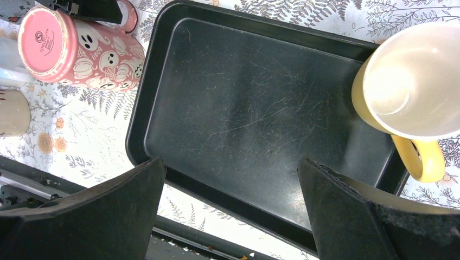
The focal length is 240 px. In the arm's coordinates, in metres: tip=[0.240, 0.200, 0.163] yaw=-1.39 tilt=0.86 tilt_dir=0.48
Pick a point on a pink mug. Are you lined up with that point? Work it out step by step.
Pink mug: pixel (77, 52)
Spot straight below the gripper: (272, 139)
Error right in the picture ~ -0.188 m
Error up in the picture ~ 0.098 m
Picture right, in the arm's axes = (cos(yaw), sin(yaw)) = (cos(-1.39), sin(-1.39)) = (0.180, -0.984)
Picture up, in the arm's axes = (-sin(yaw), cos(yaw)) = (0.984, 0.180)
Move = error right * picture right + error up * picture up = -0.188 * (0.180, -0.984) + 0.098 * (0.984, 0.180) = (0.063, 0.203) m
Target = tip + move = (0.240, 0.200) + (0.063, 0.203) = (0.303, 0.403) m
Length of the move = sqrt(0.063**2 + 0.203**2) = 0.213 m
Lined up (within 0.02 m)? 0.213 >= 0.02, so no
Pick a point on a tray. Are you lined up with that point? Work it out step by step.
Tray: pixel (243, 106)
Spot straight below the gripper: (272, 139)
Error right in the picture ~ -0.038 m
Error up in the picture ~ 0.042 m
Picture right, in the arm's axes = (cos(yaw), sin(yaw)) = (cos(-1.39), sin(-1.39)) = (0.180, -0.984)
Picture up, in the arm's axes = (-sin(yaw), cos(yaw)) = (0.984, 0.180)
Move = error right * picture right + error up * picture up = -0.038 * (0.180, -0.984) + 0.042 * (0.984, 0.180) = (0.034, 0.045) m
Target = tip + move = (0.240, 0.200) + (0.034, 0.045) = (0.274, 0.245) m
Length of the move = sqrt(0.034**2 + 0.045**2) = 0.056 m
Lined up (within 0.02 m)? 0.056 >= 0.02, so no
